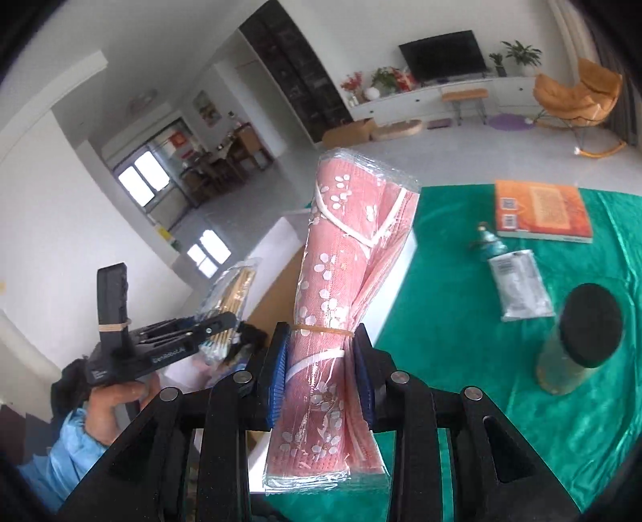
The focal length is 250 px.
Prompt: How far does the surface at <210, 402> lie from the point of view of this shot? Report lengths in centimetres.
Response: 6.5

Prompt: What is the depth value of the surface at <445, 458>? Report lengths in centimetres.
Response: 19.3

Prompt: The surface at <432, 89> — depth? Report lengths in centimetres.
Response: 191.9

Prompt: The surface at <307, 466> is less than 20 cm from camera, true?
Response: yes

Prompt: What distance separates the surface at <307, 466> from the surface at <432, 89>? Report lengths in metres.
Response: 2.944

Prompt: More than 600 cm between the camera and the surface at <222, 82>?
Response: no

